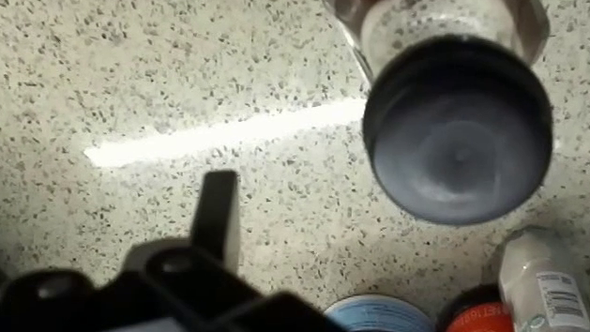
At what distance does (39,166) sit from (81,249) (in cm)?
6.4

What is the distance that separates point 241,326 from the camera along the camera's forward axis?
0.093 meters

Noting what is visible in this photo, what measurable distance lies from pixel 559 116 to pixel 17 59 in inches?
11.87

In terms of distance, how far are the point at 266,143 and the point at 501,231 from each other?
147 millimetres

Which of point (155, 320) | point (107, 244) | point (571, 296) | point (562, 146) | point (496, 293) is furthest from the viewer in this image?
point (107, 244)

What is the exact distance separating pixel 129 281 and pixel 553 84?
0.296 metres

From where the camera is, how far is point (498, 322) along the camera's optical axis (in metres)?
0.396

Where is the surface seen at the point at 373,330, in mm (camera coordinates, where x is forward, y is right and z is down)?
(415, 47, 98)

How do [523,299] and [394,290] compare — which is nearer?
[523,299]

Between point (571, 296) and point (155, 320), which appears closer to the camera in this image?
point (155, 320)

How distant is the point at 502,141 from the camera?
146mm

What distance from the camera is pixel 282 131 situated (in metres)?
0.391

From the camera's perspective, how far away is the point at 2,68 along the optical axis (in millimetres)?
392

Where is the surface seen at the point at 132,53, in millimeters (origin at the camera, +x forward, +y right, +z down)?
(378, -90, -62)

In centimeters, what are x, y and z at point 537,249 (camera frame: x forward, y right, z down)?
(38.2, 13.4, 4.6)

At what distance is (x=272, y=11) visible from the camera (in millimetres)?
356

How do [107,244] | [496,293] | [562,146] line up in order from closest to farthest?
[562,146]
[496,293]
[107,244]

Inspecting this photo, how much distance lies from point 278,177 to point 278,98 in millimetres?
51

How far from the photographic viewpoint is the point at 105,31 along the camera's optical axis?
1.225 ft

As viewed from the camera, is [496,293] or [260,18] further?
[496,293]

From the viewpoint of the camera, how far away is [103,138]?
40.8 cm

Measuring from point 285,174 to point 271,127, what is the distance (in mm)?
32

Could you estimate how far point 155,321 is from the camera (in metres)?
0.113
